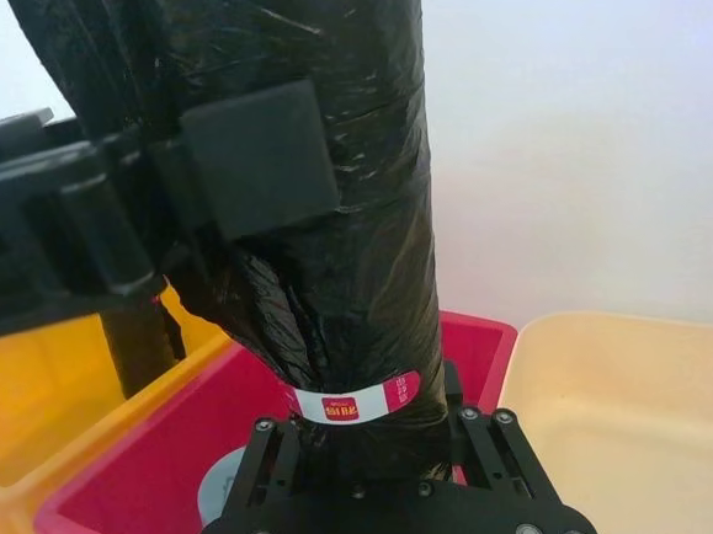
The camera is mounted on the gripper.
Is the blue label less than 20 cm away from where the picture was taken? not in view
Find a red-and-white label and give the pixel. (356, 401)
